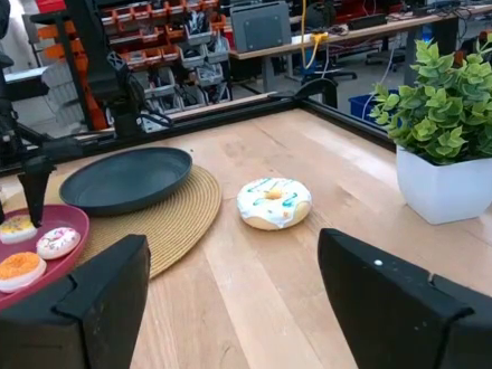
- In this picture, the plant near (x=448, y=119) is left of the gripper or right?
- right
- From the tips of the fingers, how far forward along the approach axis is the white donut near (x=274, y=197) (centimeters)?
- about 27.0 cm
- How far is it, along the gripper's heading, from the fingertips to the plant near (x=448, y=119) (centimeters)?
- about 21.2 cm
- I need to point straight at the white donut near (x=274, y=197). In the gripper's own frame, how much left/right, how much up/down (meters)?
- 0.069 m right and 0.101 m down
